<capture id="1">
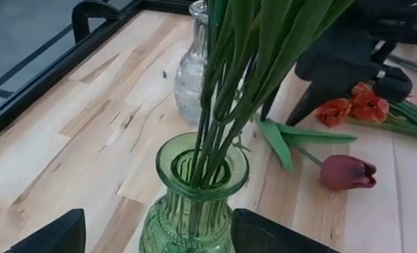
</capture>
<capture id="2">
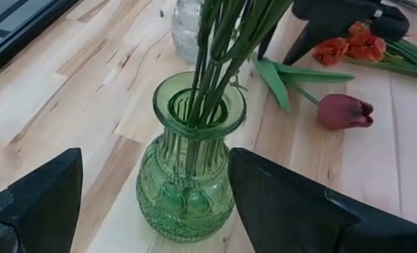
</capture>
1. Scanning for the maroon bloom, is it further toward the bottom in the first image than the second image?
yes
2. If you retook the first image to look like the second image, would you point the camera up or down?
down
